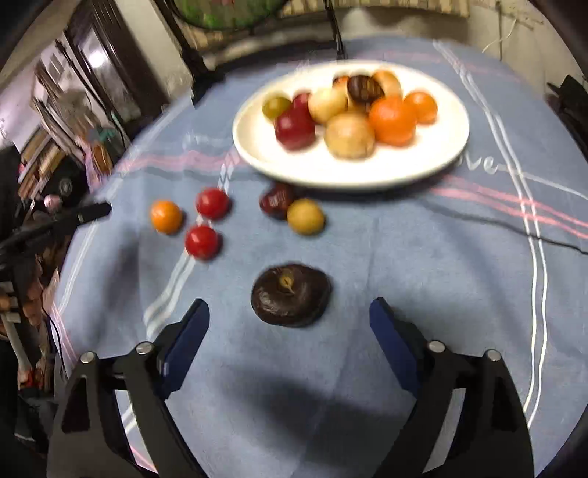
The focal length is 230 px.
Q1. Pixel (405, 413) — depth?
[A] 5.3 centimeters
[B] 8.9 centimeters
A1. B

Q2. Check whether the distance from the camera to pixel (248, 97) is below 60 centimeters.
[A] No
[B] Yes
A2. B

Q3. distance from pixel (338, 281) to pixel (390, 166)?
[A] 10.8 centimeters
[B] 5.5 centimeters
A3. A

